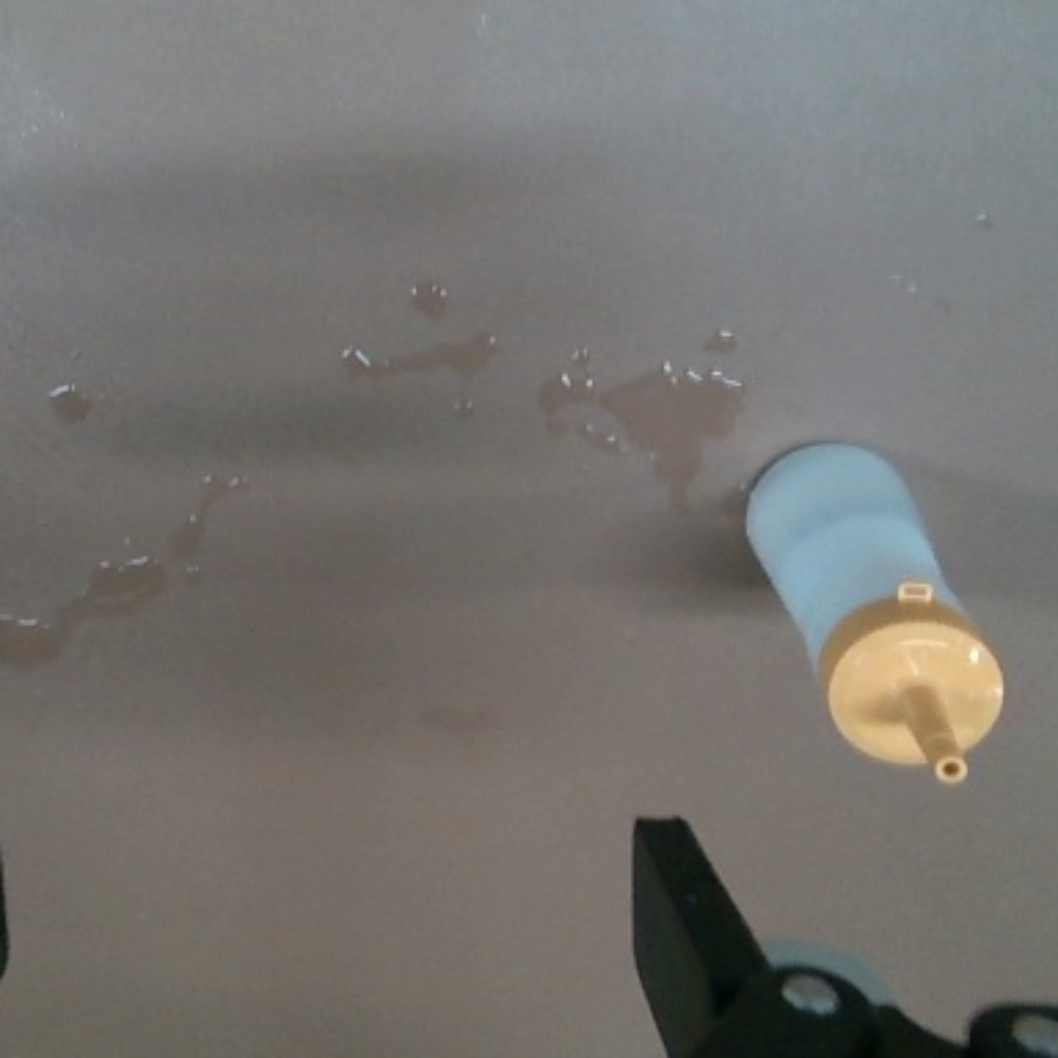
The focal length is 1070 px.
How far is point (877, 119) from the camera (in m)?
0.43
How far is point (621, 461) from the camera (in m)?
0.50
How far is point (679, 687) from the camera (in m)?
0.53
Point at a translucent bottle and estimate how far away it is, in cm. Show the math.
Position in the image: (910, 673)
Edges: (808, 652), (942, 582)
Size in pixels = √((942 - 808)² + (652 - 582)²) = 151 px
Physical size ≈ 5.0 cm
Distance = focal length × physical size / size in pixels = 1070 × 5.0 / 151 = 35.4 cm
